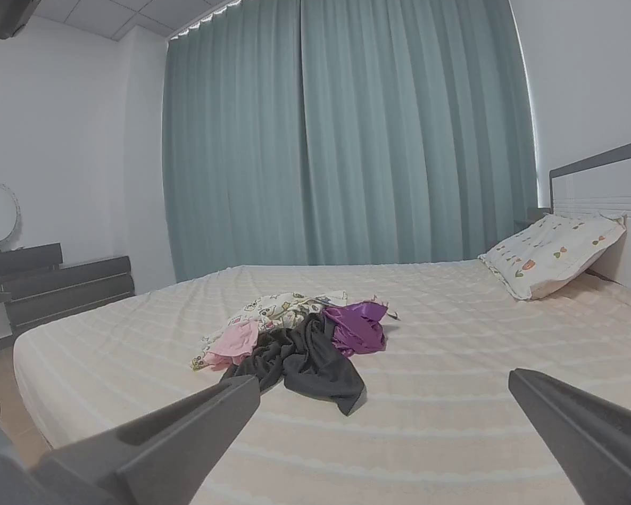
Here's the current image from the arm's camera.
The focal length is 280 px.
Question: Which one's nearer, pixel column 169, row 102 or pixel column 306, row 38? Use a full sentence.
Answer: Of pixel column 169, row 102 and pixel column 306, row 38, the one in front from the camera's view is pixel column 306, row 38.

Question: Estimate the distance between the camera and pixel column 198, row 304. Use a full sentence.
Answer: The range from the camera to pixel column 198, row 304 is 3.6ft.

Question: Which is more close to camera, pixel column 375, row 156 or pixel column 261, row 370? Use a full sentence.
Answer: Pixel column 375, row 156 and pixel column 261, row 370 differ in depth, and the closer of them is pixel column 261, row 370.

